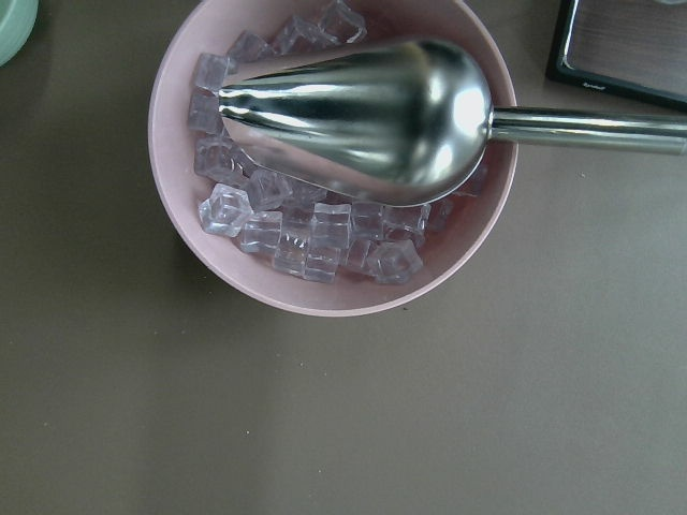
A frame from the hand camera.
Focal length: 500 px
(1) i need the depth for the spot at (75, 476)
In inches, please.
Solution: 14.2
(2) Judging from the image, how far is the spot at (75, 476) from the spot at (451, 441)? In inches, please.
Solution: 10.8
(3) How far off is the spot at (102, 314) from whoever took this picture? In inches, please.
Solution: 14.2
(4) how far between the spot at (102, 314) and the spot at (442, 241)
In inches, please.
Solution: 9.8
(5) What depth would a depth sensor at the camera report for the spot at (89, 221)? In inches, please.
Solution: 14.2
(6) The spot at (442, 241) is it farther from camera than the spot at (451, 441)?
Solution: no
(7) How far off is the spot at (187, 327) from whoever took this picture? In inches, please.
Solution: 14.3
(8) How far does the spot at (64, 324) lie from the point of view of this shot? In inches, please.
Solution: 14.2
